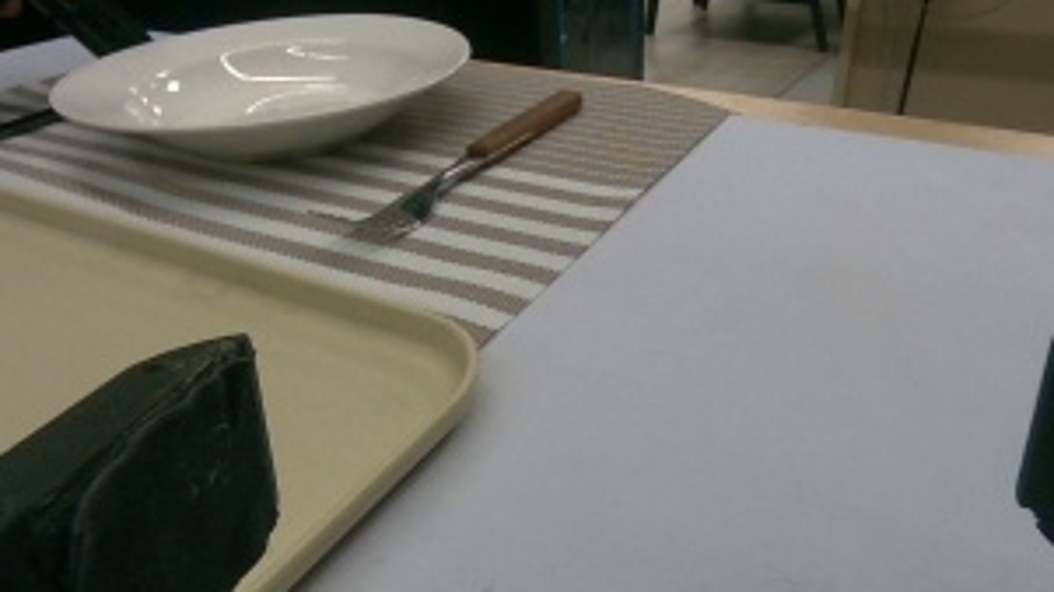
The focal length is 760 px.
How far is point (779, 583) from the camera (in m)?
0.175
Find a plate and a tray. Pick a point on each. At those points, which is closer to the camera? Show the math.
Plate: at (260, 78), depth ≈ 46.7 cm
Tray: at (61, 288), depth ≈ 28.6 cm
Comparison: 28.6 < 46.7
Closer: tray
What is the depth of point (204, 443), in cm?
7.4
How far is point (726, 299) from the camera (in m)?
0.275
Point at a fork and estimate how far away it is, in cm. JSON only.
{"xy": [463, 166], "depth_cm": 36.7}
